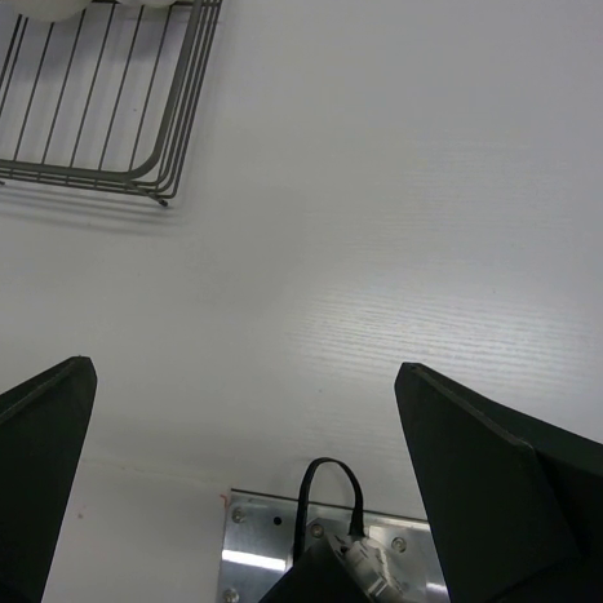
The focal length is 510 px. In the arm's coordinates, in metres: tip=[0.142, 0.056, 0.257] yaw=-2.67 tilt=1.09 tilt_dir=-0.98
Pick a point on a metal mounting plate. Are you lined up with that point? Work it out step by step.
Metal mounting plate: pixel (260, 522)
Where the gripper would land if it went straight down: (317, 398)
Offset right in the picture: about -0.045 m
Offset up in the picture: about -0.093 m
Picture right, in the arm's axes = (cos(yaw), sin(yaw)) = (cos(-2.67), sin(-2.67)) = (-0.891, -0.454)
Picture up, in the arm's axes = (-sin(yaw), cos(yaw)) = (0.454, -0.891)
Move = offset right * picture right + offset up * picture up = -0.045 * (-0.891, -0.454) + (-0.093) * (0.454, -0.891) = (-0.002, 0.103) m
New position = tip + move = (0.142, 0.056) + (-0.002, 0.103) = (0.140, 0.159) m
Length of the move = sqrt((-0.002)^2 + 0.103^2) = 0.103 m
Lined up (within 0.02 m)? 0.103 >= 0.02, so no
